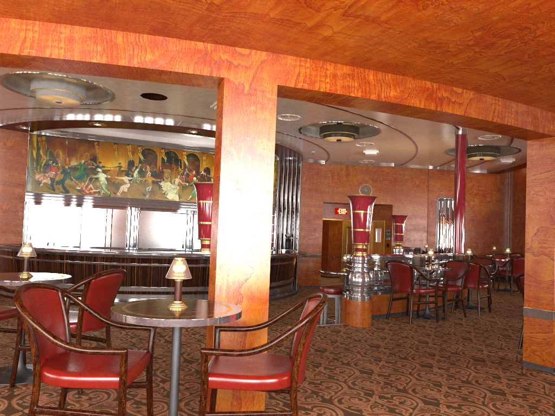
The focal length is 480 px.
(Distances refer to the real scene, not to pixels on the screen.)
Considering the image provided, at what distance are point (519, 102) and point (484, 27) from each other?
1.59 m

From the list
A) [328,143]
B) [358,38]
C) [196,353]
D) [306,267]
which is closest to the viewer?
[358,38]

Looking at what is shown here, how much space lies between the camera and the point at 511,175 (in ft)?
47.8

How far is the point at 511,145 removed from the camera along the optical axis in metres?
10.5

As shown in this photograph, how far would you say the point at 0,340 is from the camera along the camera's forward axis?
450cm

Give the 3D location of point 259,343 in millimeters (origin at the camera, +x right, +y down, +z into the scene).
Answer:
(-109, 797, 2969)

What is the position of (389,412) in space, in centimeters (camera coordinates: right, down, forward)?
(71, 126, 306)

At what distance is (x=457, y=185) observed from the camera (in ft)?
30.2

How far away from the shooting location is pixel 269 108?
302 centimetres

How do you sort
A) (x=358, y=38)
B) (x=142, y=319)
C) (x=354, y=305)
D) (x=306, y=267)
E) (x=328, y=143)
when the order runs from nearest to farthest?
(x=142, y=319), (x=358, y=38), (x=354, y=305), (x=328, y=143), (x=306, y=267)

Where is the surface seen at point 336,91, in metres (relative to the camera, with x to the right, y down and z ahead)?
(0.39, -0.82, 3.18)

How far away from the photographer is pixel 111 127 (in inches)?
389

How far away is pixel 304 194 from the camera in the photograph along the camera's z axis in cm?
1361

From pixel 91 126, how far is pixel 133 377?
8618 mm

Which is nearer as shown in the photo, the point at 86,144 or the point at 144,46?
the point at 144,46

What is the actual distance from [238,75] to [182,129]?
7054 millimetres

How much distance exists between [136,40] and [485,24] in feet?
6.36

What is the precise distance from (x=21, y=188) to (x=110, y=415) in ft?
33.0

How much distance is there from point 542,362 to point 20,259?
9204 mm

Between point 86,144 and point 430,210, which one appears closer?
point 86,144

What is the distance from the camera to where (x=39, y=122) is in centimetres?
963

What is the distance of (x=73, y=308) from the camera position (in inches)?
343

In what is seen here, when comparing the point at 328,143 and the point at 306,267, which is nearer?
the point at 328,143
